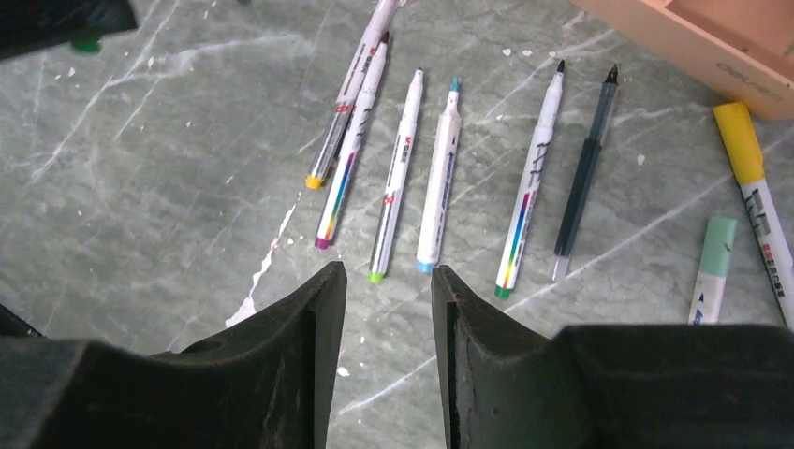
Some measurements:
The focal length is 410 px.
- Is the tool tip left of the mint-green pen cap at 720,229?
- Yes.
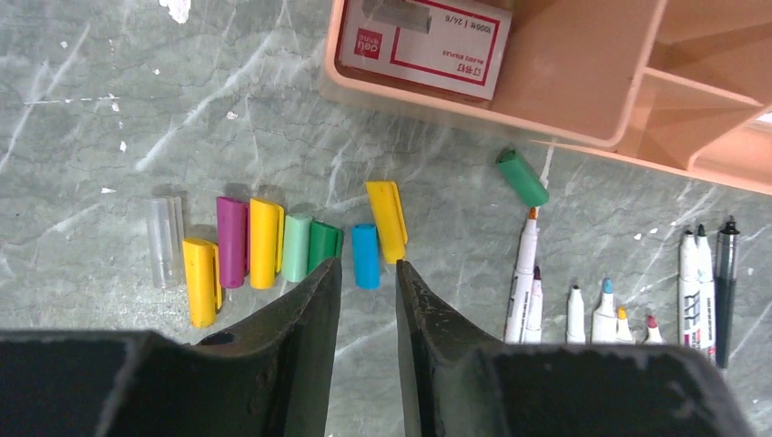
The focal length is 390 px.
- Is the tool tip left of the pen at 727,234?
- Yes.
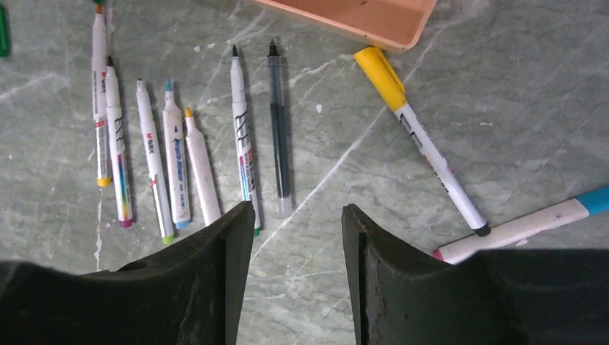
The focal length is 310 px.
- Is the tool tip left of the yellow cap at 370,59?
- Yes.
